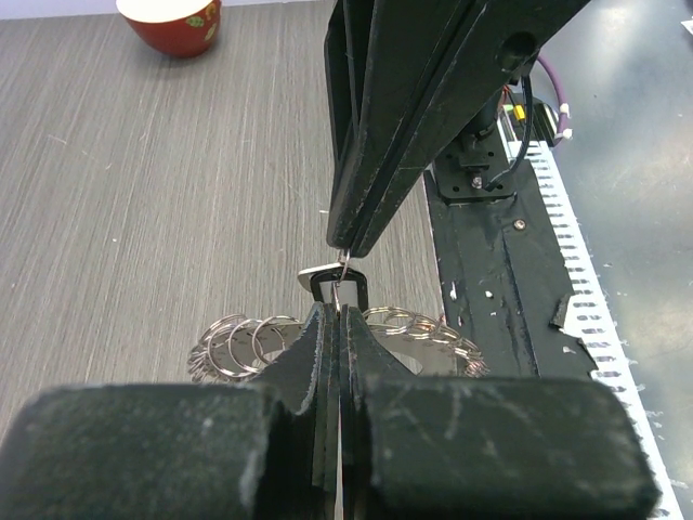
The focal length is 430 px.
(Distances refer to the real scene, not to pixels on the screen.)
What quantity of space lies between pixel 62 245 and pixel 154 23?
0.837 ft

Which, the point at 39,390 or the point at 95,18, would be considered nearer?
the point at 39,390

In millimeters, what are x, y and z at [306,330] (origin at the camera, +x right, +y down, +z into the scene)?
(-11, 19, 116)

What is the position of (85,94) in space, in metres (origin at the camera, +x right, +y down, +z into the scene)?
(-0.308, -0.196, 0.493)

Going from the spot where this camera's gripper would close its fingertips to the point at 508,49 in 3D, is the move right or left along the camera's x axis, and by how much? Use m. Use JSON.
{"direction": "right", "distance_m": 0.041}

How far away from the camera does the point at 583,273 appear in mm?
348

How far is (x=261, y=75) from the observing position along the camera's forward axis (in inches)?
19.46

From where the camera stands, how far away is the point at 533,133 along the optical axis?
1.409 ft

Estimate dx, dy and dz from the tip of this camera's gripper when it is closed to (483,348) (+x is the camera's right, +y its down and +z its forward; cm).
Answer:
(10.6, 4.7, 17.2)

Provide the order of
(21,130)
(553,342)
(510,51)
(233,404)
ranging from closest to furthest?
(233,404) < (510,51) < (553,342) < (21,130)

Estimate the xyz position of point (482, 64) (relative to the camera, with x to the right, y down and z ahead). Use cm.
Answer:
(3.2, -4.8, 10.1)

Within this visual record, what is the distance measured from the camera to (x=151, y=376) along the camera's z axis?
12.71 inches

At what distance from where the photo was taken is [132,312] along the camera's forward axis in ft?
1.150

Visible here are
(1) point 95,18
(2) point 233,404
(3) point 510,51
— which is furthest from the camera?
(1) point 95,18

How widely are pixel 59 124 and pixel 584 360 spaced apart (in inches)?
22.40

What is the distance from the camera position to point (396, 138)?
0.117 metres

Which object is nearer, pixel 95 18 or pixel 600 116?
pixel 600 116

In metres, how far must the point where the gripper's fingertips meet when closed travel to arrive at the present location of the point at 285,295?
0.208

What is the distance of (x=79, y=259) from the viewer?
0.379 metres

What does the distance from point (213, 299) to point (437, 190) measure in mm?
222

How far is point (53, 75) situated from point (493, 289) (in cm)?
56.5

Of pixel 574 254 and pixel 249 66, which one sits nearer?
pixel 574 254

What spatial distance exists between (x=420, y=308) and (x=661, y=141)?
30.3 centimetres

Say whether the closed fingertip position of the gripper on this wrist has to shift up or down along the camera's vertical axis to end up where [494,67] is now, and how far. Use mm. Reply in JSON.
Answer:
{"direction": "up", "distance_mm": 65}

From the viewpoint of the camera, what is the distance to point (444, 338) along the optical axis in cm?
18.0

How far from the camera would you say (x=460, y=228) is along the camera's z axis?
1.233 feet

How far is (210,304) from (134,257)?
9.1 cm
